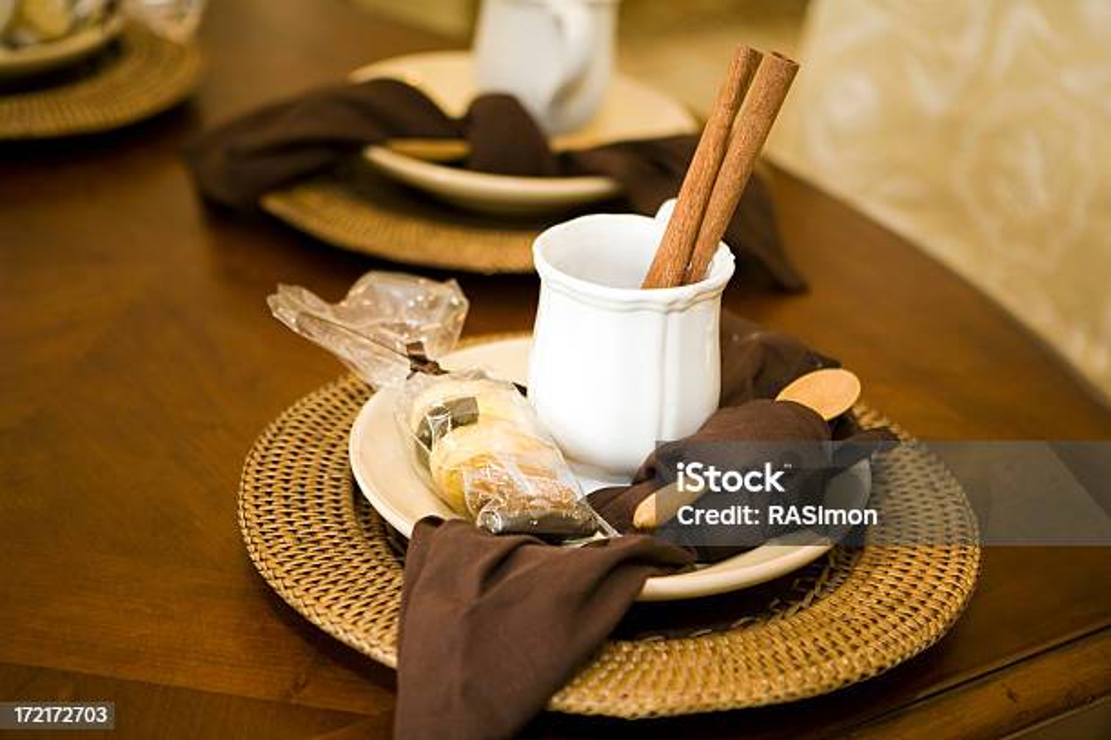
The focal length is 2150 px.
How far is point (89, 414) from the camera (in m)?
1.045
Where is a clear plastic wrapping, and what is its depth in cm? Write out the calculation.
Pixel: (445, 407)
Opposite edges: (296, 287), (572, 534)
Size in pixels = sqrt((572 - 296)^2 + (534 - 287)^2) = 370 px
True size: about 16.1 cm
Depth = focal length * true size / size in pixels = 2150 * 16.1 / 370 = 93.6 cm
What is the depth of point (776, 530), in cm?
90.1
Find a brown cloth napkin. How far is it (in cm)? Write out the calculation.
Pixel: (491, 149)
Opposite edges: (196, 138), (768, 198)
Size in pixels = sqrt((768 - 196)^2 + (198 - 138)^2) = 575 px
True size: about 33.7 cm
Depth = focal length * true size / size in pixels = 2150 * 33.7 / 575 = 126.0 cm
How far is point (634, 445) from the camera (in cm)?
93.0
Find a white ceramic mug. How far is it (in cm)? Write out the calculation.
Pixel: (619, 341)
Opposite edges: (612, 214), (627, 476)
Size in pixels = sqrt((627 - 612)^2 + (476 - 214)^2) = 262 px
True size: about 11.3 cm
Depth = focal length * true size / size in pixels = 2150 * 11.3 / 262 = 92.7 cm
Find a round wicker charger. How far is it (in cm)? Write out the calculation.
Pixel: (654, 670)
Opposite edges: (240, 523), (953, 621)
Size in pixels = sqrt((953 - 240)^2 + (621 - 523)^2) = 720 px
True size: about 29.8 cm
Depth = focal length * true size / size in pixels = 2150 * 29.8 / 720 = 89.0 cm
